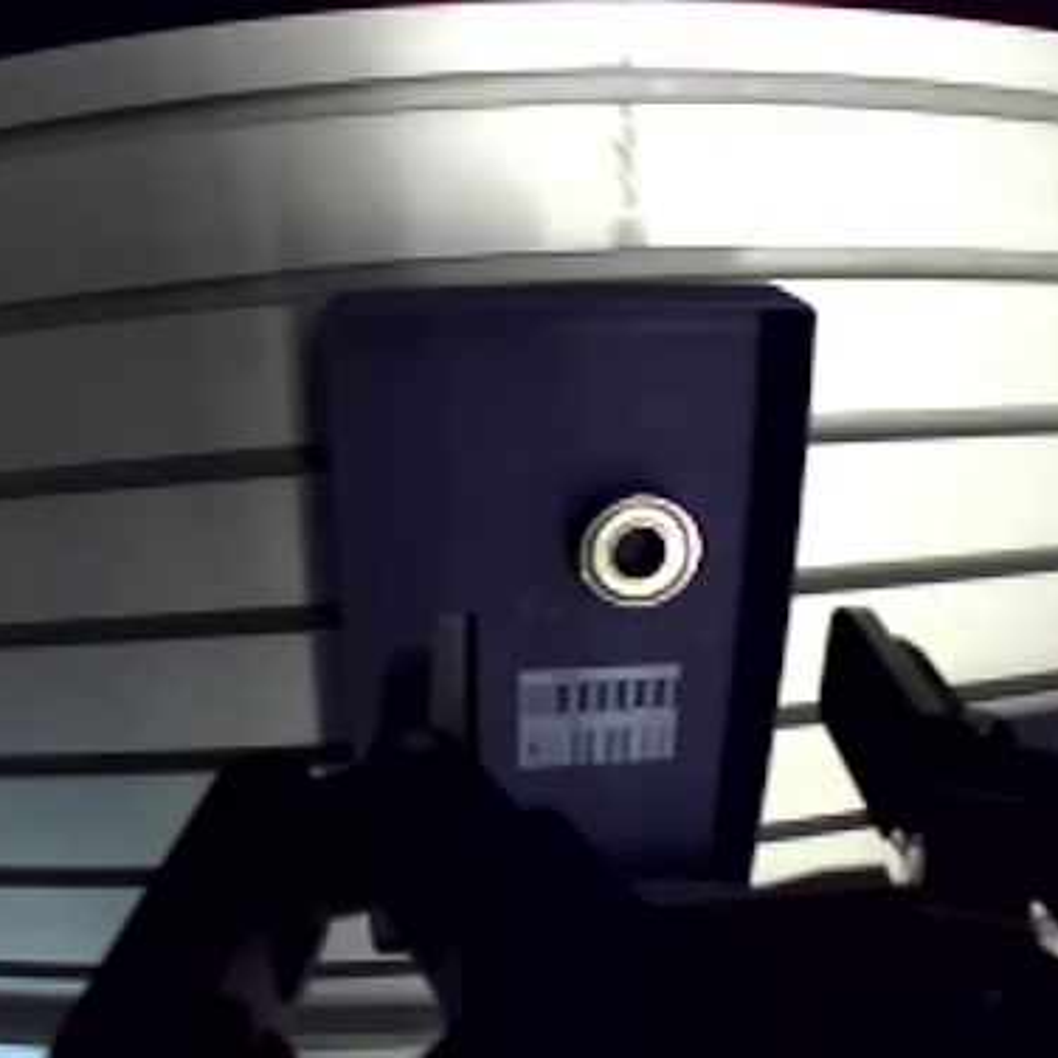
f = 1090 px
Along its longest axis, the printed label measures 5.0 cm.
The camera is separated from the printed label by 33.3 cm.
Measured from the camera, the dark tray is 29.8 cm away.
